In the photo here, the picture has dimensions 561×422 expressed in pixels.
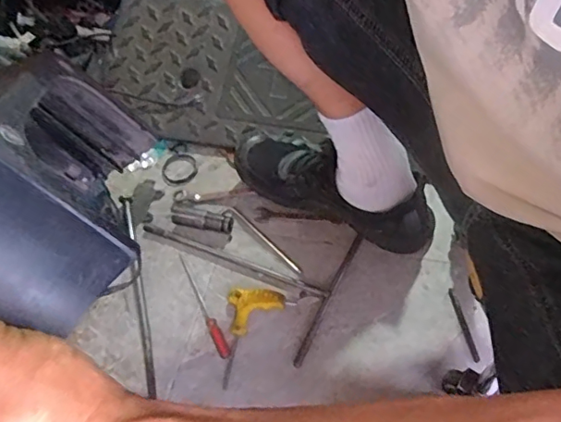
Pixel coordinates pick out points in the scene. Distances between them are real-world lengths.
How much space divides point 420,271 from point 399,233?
5.9 centimetres

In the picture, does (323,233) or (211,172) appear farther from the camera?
(211,172)

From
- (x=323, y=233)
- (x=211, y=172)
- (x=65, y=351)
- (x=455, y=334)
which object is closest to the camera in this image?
(x=65, y=351)

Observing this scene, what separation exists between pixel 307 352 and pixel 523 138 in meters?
0.439

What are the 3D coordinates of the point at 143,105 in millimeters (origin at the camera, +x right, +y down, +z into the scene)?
(-205, -159, 837)

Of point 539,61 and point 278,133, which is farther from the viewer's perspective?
point 278,133

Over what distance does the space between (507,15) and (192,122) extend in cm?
62.2

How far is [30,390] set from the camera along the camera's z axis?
20.8cm

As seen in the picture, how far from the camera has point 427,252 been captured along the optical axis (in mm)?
680

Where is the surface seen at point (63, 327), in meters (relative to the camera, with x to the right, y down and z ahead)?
(-0.112, 0.061, 0.285)

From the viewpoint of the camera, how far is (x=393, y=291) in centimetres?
66.1

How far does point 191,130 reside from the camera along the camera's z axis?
81.3 cm

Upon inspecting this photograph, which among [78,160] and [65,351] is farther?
[78,160]

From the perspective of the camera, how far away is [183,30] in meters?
0.876

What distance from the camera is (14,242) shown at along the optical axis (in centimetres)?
26.8

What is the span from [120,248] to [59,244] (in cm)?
2.8

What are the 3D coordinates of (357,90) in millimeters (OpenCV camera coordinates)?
(69, -105, 458)

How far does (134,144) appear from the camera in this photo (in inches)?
16.86

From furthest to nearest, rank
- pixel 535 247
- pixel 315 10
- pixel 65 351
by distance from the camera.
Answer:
pixel 315 10 → pixel 535 247 → pixel 65 351

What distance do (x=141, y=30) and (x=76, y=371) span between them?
2.507 ft

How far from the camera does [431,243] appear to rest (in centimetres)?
68.2

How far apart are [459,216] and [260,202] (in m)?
0.370

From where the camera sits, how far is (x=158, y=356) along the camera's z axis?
0.648 meters
